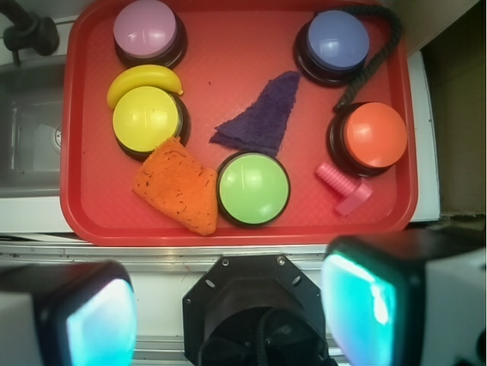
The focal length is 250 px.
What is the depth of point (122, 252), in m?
0.283
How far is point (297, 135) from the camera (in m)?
0.295
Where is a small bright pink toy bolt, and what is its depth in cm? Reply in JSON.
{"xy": [355, 194], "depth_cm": 25.2}
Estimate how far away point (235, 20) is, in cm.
29.8
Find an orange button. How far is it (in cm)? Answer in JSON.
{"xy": [376, 135], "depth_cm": 26.0}
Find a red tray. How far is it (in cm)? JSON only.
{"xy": [240, 38], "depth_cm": 29.7}
